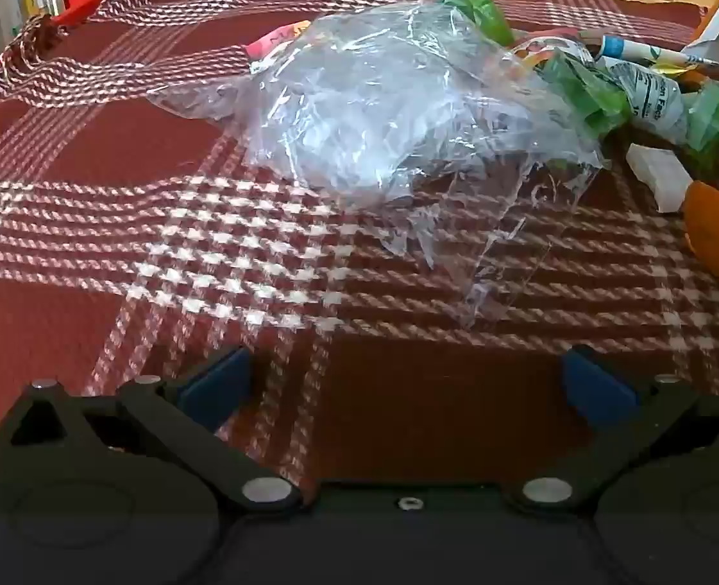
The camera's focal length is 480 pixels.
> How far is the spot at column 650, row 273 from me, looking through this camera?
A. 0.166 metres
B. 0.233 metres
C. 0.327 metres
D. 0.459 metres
A
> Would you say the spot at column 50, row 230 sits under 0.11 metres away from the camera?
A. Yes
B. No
B
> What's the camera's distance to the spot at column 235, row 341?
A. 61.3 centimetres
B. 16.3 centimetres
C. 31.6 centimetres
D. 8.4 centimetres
B
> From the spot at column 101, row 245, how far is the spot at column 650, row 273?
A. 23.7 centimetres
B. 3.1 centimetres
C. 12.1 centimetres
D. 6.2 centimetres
A
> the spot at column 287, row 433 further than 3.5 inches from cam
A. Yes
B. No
A
